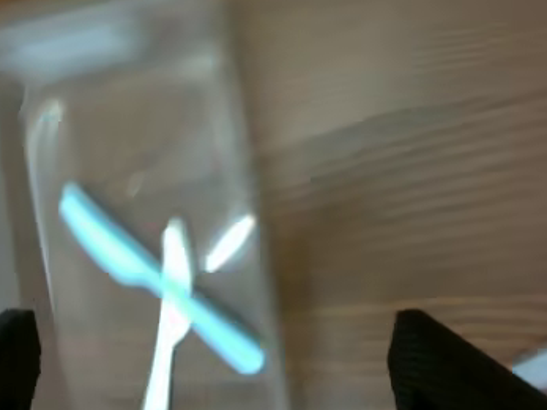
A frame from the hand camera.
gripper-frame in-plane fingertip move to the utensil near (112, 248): left 6.7 centimetres, then down 14.2 centimetres
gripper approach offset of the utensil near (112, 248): 22.9 centimetres
